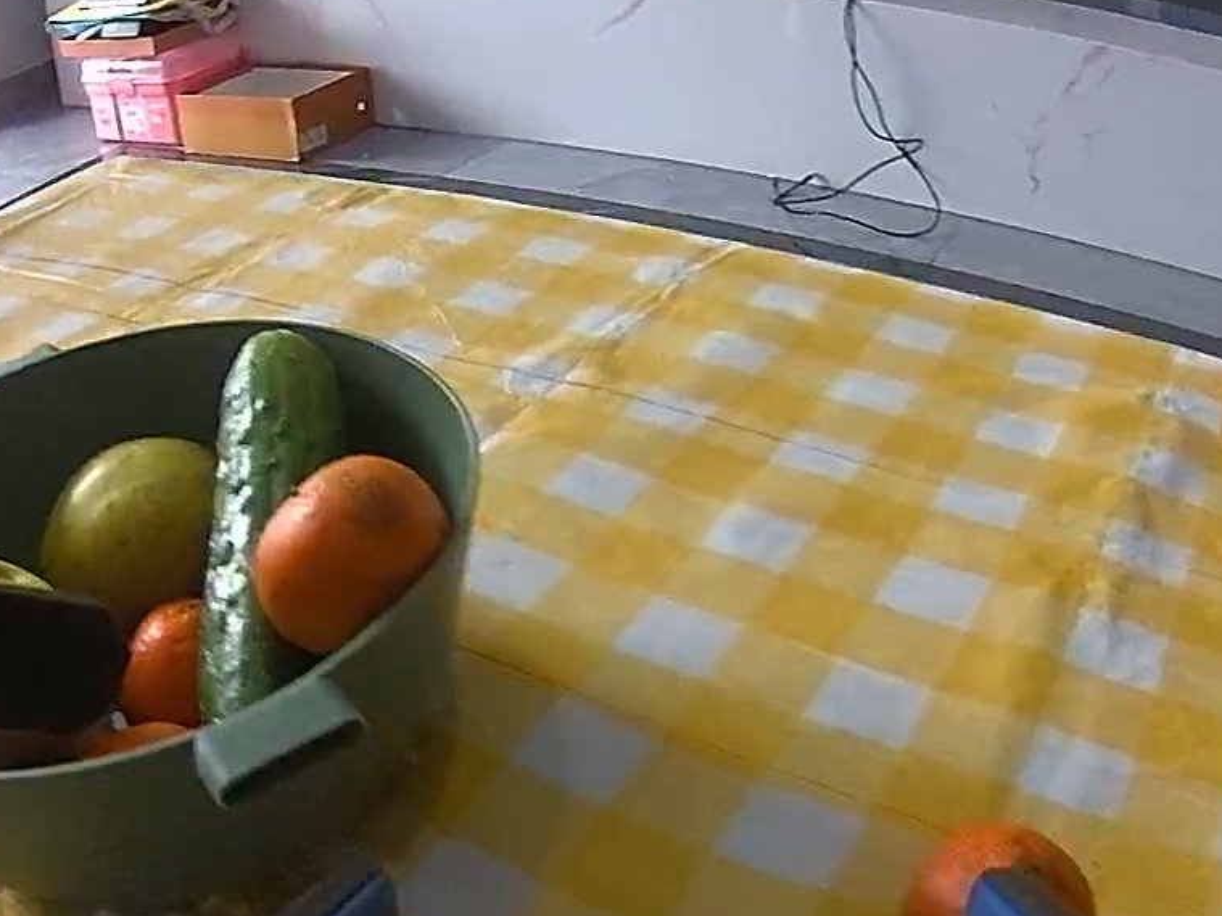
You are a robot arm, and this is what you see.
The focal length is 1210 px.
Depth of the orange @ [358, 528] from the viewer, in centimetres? 25.4 cm.
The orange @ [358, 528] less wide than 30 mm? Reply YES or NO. NO.
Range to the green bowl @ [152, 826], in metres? 0.229 m.
